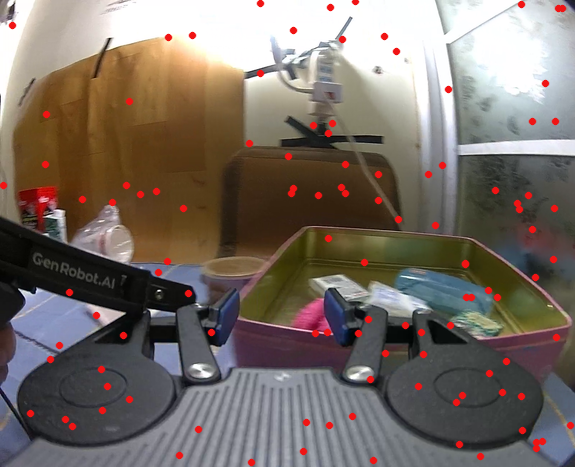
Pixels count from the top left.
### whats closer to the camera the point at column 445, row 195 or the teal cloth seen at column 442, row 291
Going with the teal cloth seen at column 442, row 291.

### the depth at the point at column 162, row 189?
The point at column 162, row 189 sits about 57.1 centimetres away.

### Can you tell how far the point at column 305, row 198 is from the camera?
Estimated at 53.6 centimetres.

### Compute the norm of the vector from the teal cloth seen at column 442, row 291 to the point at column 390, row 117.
Around 43.6 centimetres, point to point.

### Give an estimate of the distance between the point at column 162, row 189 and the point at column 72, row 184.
My estimate is 28.8 centimetres.

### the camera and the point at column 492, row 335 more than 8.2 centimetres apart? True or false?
True

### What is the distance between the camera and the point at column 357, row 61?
52.7 centimetres, roughly.

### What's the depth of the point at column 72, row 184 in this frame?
I'd estimate 55.8 centimetres.

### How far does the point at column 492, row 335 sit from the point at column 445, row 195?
Looks like 42.5 centimetres.

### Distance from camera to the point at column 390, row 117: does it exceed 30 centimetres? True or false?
True

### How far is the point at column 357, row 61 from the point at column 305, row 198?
Estimated: 36.4 centimetres.

